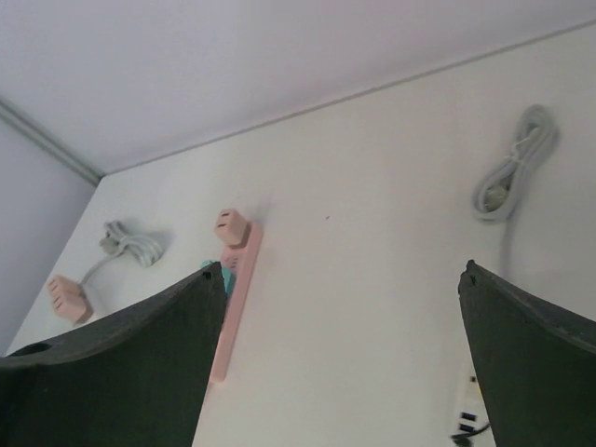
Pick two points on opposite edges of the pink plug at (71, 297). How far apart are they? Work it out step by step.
Real span ≈ 5.3 cm
Opposite edges: (52, 307), (83, 291)
Span in the image = √((83 - 52)² + (307 - 291)²) = 35 px
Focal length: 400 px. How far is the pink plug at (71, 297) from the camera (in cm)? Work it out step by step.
Depth = focal length · real span / span in the image = 400 · 5.3 / 35 = 60.6 cm
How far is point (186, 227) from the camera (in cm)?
69.9
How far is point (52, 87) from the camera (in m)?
0.772
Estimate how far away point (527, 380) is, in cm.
9.3
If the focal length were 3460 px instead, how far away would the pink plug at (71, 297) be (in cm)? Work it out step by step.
Depth = focal length · real span / span in the image = 3460 · 5.3 / 35 = 523.9 cm
